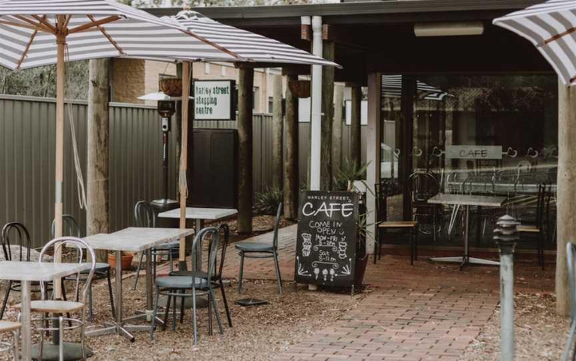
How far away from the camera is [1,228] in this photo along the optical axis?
10359 millimetres

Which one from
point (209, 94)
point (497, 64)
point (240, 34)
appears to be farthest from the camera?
point (209, 94)

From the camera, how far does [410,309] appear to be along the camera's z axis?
831 cm

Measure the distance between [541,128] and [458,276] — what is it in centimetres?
267

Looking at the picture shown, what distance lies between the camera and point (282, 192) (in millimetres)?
17750

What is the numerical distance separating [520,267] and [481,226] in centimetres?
124

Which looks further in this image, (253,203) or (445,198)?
(253,203)

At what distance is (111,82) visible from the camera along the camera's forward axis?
20141mm

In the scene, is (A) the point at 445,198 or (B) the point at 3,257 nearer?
(B) the point at 3,257

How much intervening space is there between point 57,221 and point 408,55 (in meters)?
6.50

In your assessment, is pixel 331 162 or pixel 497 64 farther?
pixel 497 64

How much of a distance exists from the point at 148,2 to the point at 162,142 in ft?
19.9

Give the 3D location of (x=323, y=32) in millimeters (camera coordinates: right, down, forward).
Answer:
(383, -1625, 9500)

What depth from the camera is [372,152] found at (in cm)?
1198

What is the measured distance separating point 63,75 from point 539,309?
16.2ft

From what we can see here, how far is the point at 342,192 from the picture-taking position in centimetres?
910

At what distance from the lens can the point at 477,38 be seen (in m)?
11.4

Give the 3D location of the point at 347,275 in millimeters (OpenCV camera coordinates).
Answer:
(611, 984, 8984)

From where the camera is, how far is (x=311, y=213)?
9.23m

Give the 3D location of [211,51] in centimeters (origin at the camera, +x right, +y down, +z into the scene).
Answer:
(-69, -115, 775)

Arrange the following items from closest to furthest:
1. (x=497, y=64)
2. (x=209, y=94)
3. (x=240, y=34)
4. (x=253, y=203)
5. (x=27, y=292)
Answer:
(x=27, y=292)
(x=240, y=34)
(x=497, y=64)
(x=209, y=94)
(x=253, y=203)

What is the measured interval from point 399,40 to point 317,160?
288 centimetres

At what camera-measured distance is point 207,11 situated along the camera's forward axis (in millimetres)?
10039
